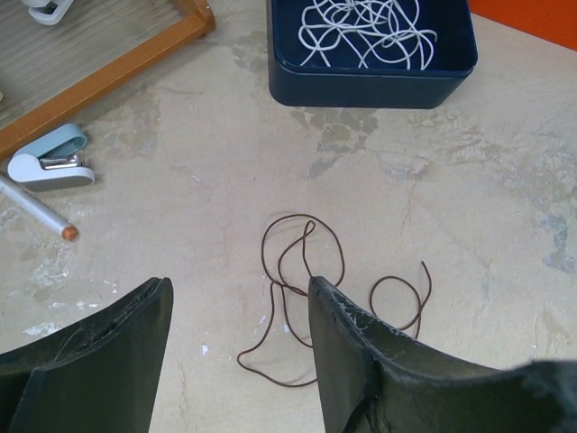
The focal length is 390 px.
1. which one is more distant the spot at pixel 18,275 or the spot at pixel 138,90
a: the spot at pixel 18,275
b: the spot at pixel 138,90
b: the spot at pixel 138,90
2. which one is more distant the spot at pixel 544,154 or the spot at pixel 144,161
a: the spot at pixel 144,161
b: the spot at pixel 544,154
b: the spot at pixel 544,154
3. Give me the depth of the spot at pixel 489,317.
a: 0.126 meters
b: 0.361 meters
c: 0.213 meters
b: 0.361 meters
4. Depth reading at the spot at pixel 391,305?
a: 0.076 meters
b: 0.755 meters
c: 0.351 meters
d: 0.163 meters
c: 0.351 meters
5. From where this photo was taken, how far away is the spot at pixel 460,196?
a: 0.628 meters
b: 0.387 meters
b: 0.387 meters
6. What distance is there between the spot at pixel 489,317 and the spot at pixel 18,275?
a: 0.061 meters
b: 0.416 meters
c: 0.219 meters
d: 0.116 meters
b: 0.416 meters
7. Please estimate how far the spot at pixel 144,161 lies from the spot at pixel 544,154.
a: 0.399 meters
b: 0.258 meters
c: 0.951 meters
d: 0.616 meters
a: 0.399 meters
